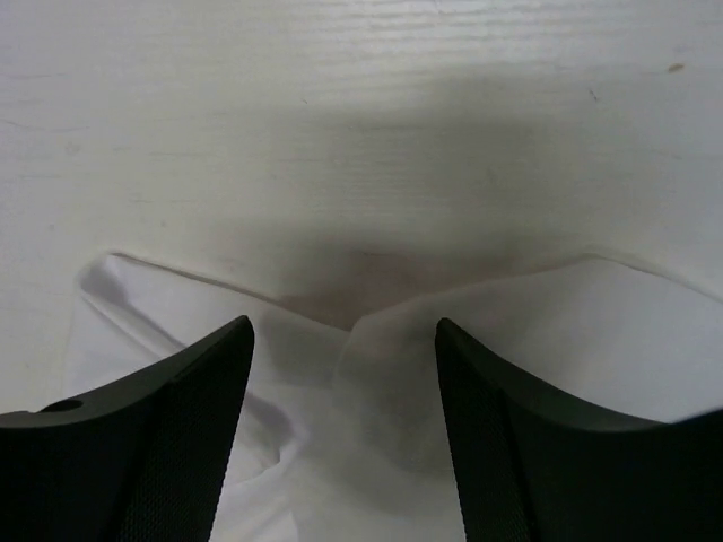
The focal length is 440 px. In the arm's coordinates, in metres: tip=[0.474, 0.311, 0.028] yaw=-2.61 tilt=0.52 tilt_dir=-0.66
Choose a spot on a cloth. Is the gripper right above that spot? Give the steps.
Cloth: pixel (340, 456)
Spot straight below the gripper: (349, 314)
Error right in the picture ≈ -0.006 m
Error up in the picture ≈ -0.071 m
Picture right, in the arm's axes = (cos(yaw), sin(yaw)) = (cos(-2.61), sin(-2.61)) = (-0.862, -0.507)
Picture up, in the arm's axes = (-sin(yaw), cos(yaw)) = (0.507, -0.862)
Move = error right * picture right + error up * picture up = -0.006 * (-0.862, -0.507) + (-0.071) * (0.507, -0.862) = (-0.031, 0.064) m
New position = tip + move = (0.474, 0.311) + (-0.031, 0.064) = (0.443, 0.375) m
Distance to move = sqrt((-0.031)^2 + 0.064^2) = 0.071 m
Lined up (within 0.02 m)? 0.071 >= 0.02, so no
